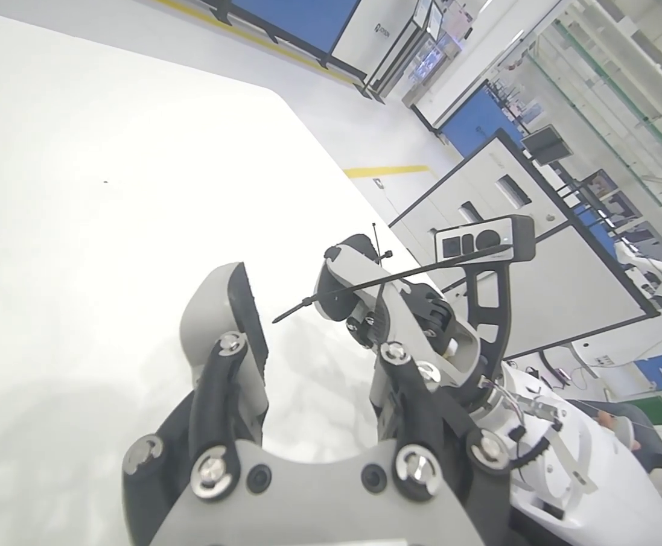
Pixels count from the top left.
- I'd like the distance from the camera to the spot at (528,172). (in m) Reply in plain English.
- The spot at (528,172) appears at a camera distance of 0.863 m.
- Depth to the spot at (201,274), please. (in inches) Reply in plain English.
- From the viewpoint of this photo, the spot at (201,274) is 10.0 in away.
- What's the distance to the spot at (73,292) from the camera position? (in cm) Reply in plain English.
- In camera coordinates, the spot at (73,292) has a depth of 18.2 cm.
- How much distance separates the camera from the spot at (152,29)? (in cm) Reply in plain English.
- From where the picture was taken, the spot at (152,29) is about 138.2 cm away.
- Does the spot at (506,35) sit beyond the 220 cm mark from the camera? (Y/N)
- Y.
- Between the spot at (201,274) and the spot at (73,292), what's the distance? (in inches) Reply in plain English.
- The distance separating the spot at (201,274) and the spot at (73,292) is roughly 3.8 in.
